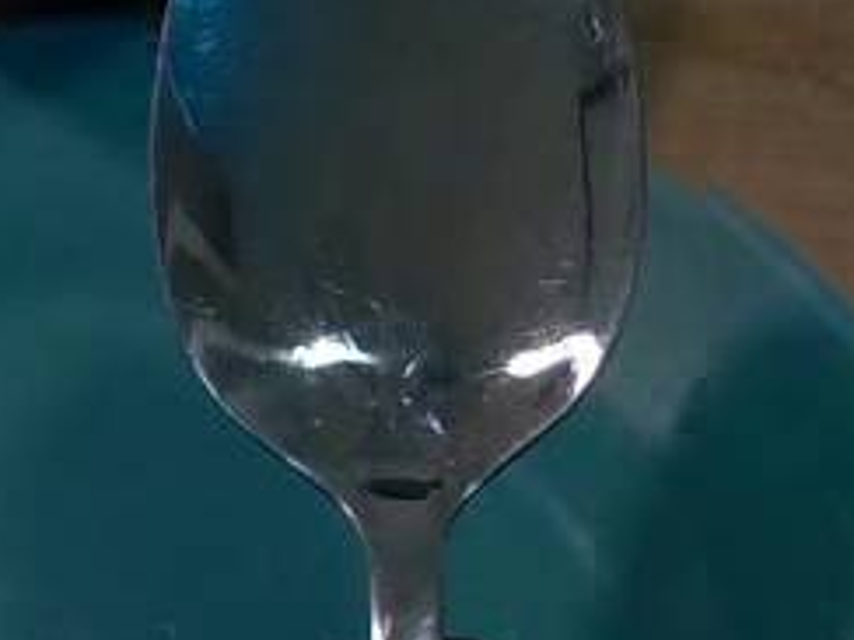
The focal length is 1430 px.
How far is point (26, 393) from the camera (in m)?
0.172
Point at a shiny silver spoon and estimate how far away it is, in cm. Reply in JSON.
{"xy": [393, 127], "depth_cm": 11.3}
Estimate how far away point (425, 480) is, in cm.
11.5
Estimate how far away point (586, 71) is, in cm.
11.4
